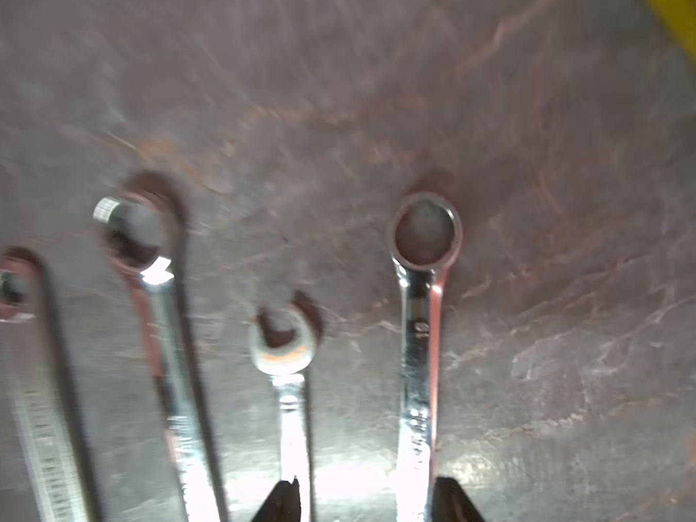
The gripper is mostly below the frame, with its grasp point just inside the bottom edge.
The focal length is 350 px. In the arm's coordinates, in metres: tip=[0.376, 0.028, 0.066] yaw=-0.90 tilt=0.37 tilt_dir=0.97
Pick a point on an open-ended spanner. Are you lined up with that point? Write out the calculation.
Open-ended spanner: pixel (283, 361)
Where the gripper would land: (378, 411)
Offset right in the image ≈ -0.042 m
Offset up in the image ≈ 0.021 m
Image right, in the arm's axes = (cos(yaw), sin(yaw)) = (cos(-0.90), sin(-0.90)) = (0.622, -0.783)
Image up, in the arm's axes = (-sin(yaw), cos(yaw)) = (0.783, 0.622)
Move = offset right × image right + offset up × image up = -0.042 × (0.622, -0.783) + 0.021 × (0.783, 0.622) = (-0.010, 0.046) m
Target = tip + move = (0.376, 0.028) + (-0.010, 0.046) = (0.366, 0.074) m
Distance to move = √((-0.010)² + 0.046²) = 0.047 m
Lined up (within 0.02 m)? 0.047 ≥ 0.02, so no
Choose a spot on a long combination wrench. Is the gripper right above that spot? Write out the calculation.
Long combination wrench: pixel (13, 284)
Where the gripper would land: (378, 411)
Offset right in the image ≈ -0.172 m
Offset up in the image ≈ 0.050 m
Image right, in the arm's axes = (cos(yaw), sin(yaw)) = (cos(-0.90), sin(-0.90)) = (0.622, -0.783)
Image up, in the arm's axes = (-sin(yaw), cos(yaw)) = (0.783, 0.622)
Move = offset right × image right + offset up × image up = -0.172 × (0.622, -0.783) + 0.050 × (0.783, 0.622) = (-0.068, 0.166) m
Target = tip + move = (0.376, 0.028) + (-0.068, 0.166) = (0.308, 0.194) m
Distance to move = √((-0.068)² + 0.166²) = 0.179 m
Lined up (within 0.02 m)? 0.179 ≥ 0.02, so no
